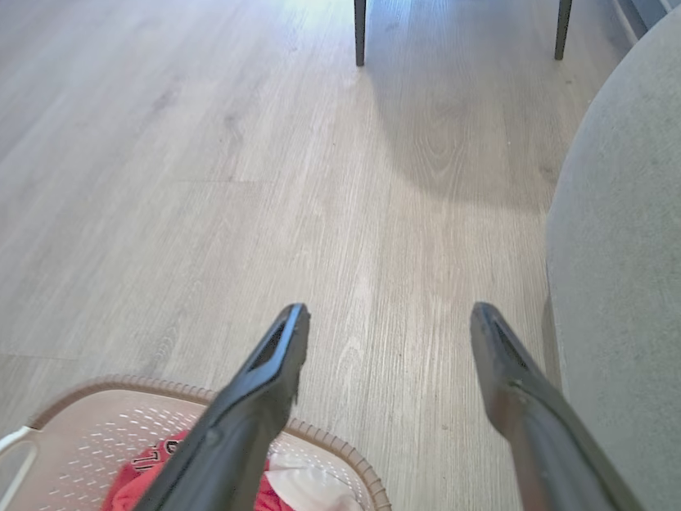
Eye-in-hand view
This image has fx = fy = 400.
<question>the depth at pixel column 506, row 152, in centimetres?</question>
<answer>60.9 cm</answer>
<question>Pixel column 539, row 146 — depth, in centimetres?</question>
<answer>60.5 cm</answer>
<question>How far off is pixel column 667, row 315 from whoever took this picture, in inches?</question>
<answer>7.4 in</answer>
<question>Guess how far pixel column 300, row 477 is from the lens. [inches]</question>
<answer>13.6 in</answer>
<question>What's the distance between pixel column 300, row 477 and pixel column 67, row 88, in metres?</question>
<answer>0.988 m</answer>
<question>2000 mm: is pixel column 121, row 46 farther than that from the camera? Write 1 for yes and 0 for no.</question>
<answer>0</answer>
